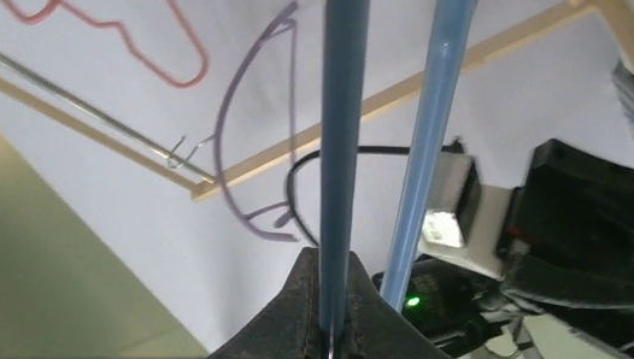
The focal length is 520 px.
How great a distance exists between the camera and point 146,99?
0.88 metres

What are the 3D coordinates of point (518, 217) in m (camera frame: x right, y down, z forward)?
(0.115, 0.022, 0.290)

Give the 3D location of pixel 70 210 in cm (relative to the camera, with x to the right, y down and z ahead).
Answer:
(-47.3, 6.0, 101.5)

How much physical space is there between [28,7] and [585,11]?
2.522ft

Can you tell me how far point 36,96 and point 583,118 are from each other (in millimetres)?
754

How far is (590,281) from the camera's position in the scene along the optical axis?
25.8 cm

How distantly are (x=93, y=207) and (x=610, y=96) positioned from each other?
914 millimetres

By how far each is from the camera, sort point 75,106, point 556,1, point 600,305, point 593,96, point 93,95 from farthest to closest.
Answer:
point 93,95 → point 593,96 → point 556,1 → point 75,106 → point 600,305

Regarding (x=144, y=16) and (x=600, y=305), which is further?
(x=144, y=16)

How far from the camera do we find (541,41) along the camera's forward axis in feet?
2.42

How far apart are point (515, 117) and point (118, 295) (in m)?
1.19

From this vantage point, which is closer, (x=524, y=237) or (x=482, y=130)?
(x=524, y=237)

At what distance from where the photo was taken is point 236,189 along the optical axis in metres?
0.93

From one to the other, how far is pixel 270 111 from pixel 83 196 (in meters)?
0.41

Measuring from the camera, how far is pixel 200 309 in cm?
109.9

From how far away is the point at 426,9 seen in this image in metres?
0.74

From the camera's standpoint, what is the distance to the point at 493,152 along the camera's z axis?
83.5 cm

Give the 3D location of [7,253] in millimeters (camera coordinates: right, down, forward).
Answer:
(-862, 208, 1472)

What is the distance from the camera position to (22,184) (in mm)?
1349

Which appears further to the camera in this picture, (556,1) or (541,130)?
(541,130)

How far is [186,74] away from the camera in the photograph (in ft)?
2.77

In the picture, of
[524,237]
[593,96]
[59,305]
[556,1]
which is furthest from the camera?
[59,305]

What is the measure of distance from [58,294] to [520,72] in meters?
1.38
